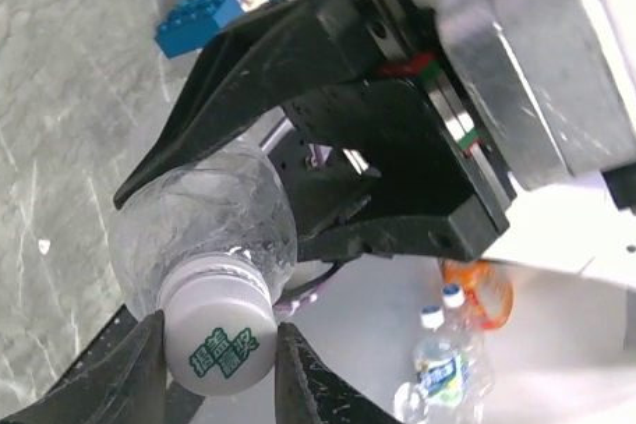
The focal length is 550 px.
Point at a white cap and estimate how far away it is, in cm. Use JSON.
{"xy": [214, 301], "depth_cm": 13.6}
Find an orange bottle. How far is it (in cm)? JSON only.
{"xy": [487, 288], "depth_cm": 86.5}
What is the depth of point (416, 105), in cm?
15.0
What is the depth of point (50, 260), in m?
0.357
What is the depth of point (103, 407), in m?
0.086
